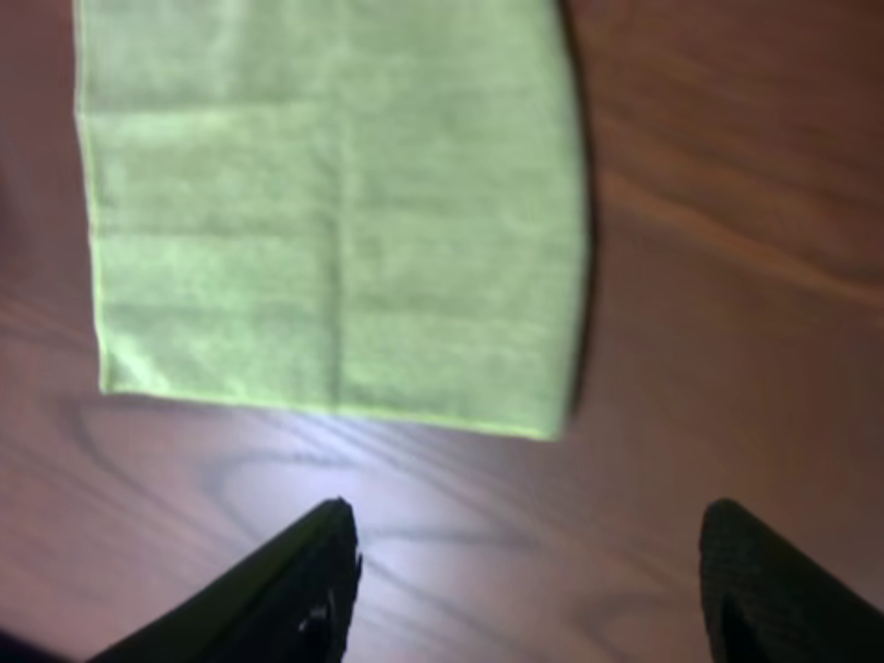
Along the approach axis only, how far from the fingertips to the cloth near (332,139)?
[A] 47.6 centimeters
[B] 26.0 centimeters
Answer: B
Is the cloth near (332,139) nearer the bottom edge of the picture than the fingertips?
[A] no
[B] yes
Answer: A
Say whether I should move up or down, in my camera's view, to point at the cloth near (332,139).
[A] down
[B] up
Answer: B
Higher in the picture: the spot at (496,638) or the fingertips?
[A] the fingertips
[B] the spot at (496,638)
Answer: A
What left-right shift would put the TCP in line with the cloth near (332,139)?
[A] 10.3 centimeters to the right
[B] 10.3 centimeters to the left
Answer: B
